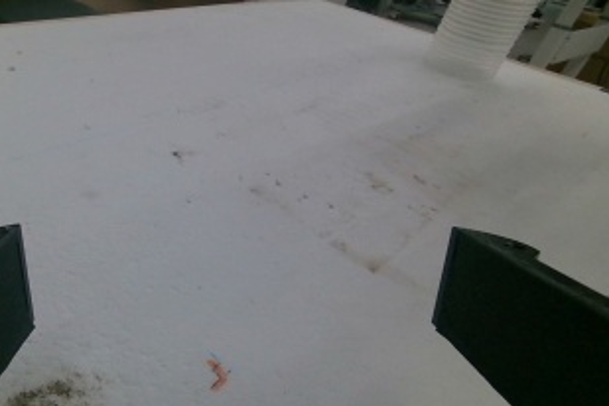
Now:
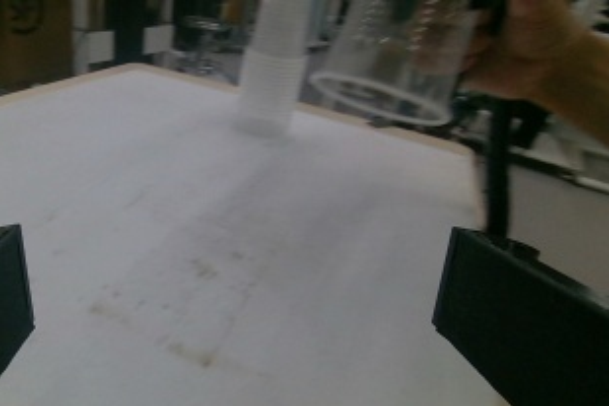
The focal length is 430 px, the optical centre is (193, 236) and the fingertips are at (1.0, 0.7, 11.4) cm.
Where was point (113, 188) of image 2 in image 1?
[283, 94]
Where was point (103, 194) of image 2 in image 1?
[272, 97]
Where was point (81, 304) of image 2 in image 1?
[241, 182]
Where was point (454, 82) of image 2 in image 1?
out of view
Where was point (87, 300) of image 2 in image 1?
[247, 181]
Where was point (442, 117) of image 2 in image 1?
out of view
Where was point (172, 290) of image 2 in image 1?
[340, 194]
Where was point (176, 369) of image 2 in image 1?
[337, 264]
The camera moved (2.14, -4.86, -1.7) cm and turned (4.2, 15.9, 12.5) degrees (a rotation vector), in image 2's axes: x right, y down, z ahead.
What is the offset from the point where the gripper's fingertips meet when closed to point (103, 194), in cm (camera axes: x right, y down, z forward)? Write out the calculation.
Same point in image 1: (272, 97)
Lens distortion: small
Without the rotation = (272, 97) rotated by (-4.2, -15.9, -12.5) degrees = (124, 131)
Disparity in y = 131 - 194 = -63 px
Pixels from centre = 131 - 236 = -105 px
Depth = (focal length · move down - pixels from centre · move ahead) / disparity = (430 · (-4.86) - (-105) · (-1.7)) / (-63) = (-2089.8 - 178.5) / (-63) = -2268.3 / (-63) = 36.0 cm
Right of the camera = (x - centre x) · depth / focal length = (103 - 193) · 36.0 / 430 = -7.5 cm
Down from the camera = (y - centre y) · depth / focal length = (194 - 236) · 36.0 / 430 = -3.5 cm
Offset = (right, down, depth) - fingertips = (-7.5, -3.5, 36.0) - (1.0, 0.7, 11.4) = (-8.5, -4.2, 24.6) cm
Between the fingers? no
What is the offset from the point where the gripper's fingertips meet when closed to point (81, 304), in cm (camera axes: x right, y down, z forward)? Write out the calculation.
Same point in image 1: (241, 182)
Lens distortion: small
Without the rotation = (241, 182) rotated by (-4.2, -15.9, -12.5) degrees = (112, 217)
Disparity in y = 217 - 304 = -87 px
Pixels from centre = 217 - 236 = -19 px
Depth = (focal length · move down - pixels from centre · move ahead) / disparity = (430 · (-4.86) - (-19) · (-1.7)) / (-87) = (-2089.8 - 32.3) / (-87) = -2122.1 / (-87) = 24.4 cm
Right of the camera = (x - centre x) · depth / focal length = (81 - 193) · 24.4 / 430 = -6.4 cm
Down from the camera = (y - centre y) · depth / focal length = (304 - 236) · 24.4 / 430 = 3.9 cm
Offset = (right, down, depth) - fingertips = (-6.4, 3.9, 24.4) - (1.0, 0.7, 11.4) = (-7.4, 3.2, 13.0) cm
Between the fingers? no
